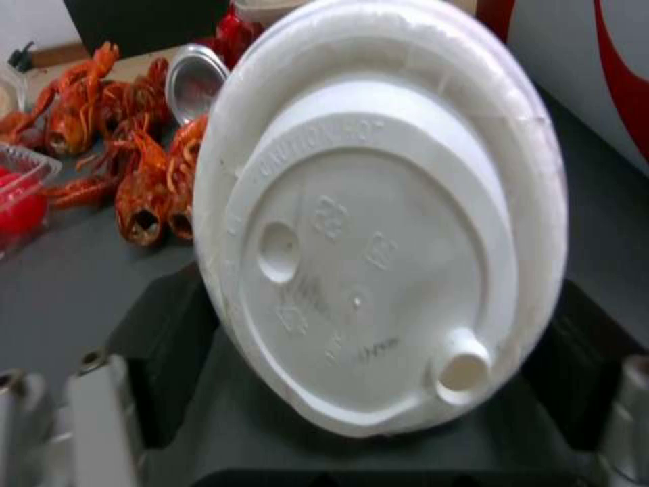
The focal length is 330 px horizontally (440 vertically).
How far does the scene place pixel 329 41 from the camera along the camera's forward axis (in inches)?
2.58

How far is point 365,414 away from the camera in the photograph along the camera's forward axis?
0.088 meters

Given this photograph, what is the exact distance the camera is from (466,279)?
0.070 metres

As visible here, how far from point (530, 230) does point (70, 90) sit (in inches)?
14.71

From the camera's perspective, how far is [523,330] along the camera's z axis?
0.253ft

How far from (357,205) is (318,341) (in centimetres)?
2.9

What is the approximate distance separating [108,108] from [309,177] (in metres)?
0.314

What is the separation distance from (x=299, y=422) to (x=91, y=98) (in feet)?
1.050

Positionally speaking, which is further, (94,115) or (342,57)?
(94,115)

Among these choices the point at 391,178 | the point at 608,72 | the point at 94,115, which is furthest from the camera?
the point at 94,115

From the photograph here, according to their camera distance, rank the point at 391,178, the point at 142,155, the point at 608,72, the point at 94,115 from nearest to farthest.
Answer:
the point at 391,178, the point at 608,72, the point at 142,155, the point at 94,115

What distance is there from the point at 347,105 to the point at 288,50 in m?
0.016

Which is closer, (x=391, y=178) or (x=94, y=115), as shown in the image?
(x=391, y=178)

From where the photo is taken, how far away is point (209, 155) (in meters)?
0.077

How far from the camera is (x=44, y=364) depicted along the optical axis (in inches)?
5.89

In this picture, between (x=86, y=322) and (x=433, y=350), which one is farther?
(x=86, y=322)

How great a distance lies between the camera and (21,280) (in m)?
0.193

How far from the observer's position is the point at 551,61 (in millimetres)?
197

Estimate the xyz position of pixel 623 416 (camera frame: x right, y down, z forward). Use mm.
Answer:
(64, 27, 70)

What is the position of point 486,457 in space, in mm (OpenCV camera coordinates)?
(48, 48, 98)

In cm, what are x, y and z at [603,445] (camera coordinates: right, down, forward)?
(6.4, 3.5, 7.6)

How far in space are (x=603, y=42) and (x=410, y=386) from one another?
16.2 cm

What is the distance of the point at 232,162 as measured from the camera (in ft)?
0.251
